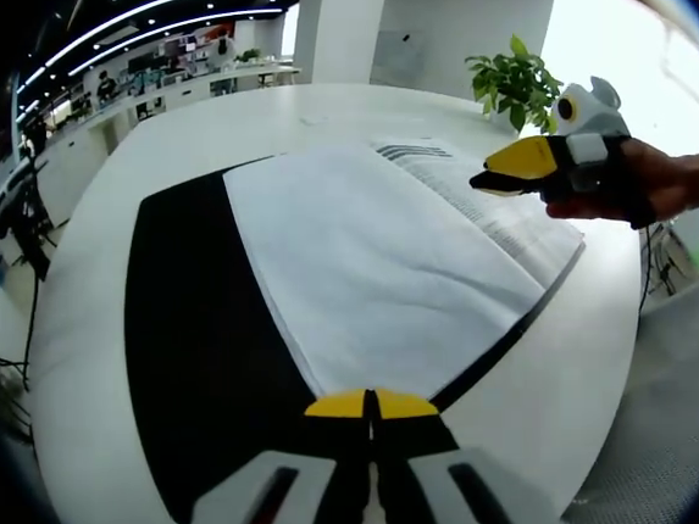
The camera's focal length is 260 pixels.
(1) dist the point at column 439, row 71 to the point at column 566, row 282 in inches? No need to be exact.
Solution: 121 in.
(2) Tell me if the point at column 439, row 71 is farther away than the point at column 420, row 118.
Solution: Yes.
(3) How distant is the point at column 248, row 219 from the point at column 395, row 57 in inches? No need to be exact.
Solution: 139 in.
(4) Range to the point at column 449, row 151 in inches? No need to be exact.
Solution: 14 in.
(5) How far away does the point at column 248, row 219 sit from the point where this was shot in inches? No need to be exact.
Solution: 8 in.
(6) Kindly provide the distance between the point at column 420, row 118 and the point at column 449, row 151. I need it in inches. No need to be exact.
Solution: 9 in.
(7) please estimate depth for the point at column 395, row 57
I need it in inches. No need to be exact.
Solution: 98 in.
